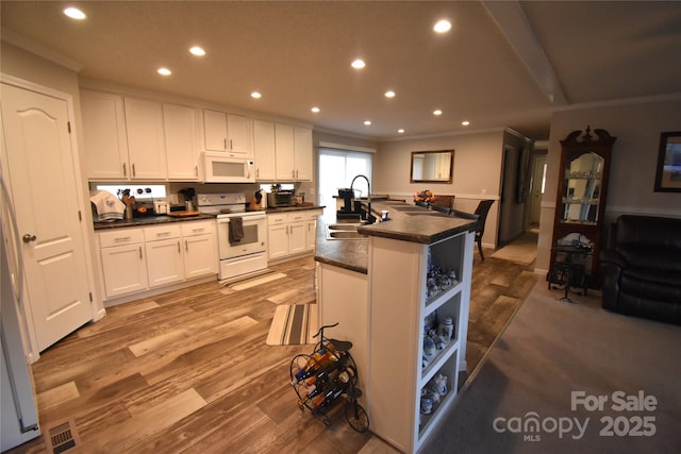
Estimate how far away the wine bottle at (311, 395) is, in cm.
176.3
